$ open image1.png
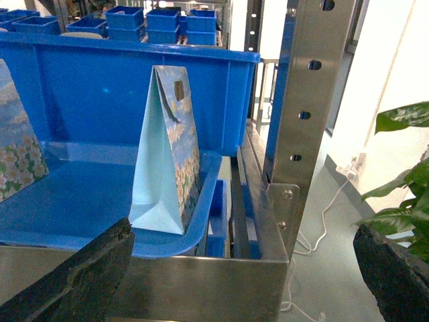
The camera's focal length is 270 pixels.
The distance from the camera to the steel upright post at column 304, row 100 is 26.9cm.
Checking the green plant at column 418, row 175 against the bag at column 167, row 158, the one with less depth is the bag.
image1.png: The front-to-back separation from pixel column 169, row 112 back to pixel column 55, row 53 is 16.6cm.
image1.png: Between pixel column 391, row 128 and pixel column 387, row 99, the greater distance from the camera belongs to pixel column 387, row 99.
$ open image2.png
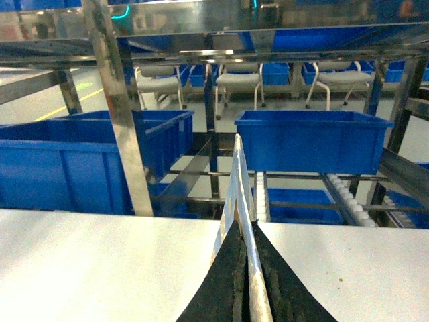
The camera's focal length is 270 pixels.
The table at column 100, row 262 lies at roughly 42.9cm from the camera.
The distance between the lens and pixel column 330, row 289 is 36.5cm.
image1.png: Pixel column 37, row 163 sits 36.3cm from the camera.
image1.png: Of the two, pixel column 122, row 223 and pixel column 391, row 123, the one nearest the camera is pixel column 122, row 223.
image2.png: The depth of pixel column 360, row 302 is 34.7cm.
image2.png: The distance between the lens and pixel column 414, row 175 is 77.0cm.
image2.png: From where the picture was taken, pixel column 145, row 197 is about 49.6cm away.
